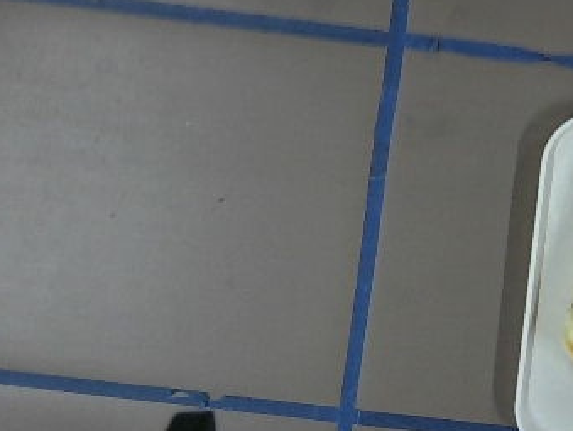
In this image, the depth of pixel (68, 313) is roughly 52.1 cm.
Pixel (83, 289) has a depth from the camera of 51.7 cm.
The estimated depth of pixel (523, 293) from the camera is 48.6 cm.
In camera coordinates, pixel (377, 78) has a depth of 46.7 cm.
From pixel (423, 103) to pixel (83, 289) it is 24.0 cm.
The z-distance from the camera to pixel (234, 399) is 52.1 cm.
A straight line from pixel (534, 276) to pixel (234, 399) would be 20.6 cm long.
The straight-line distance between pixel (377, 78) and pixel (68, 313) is 24.2 cm.
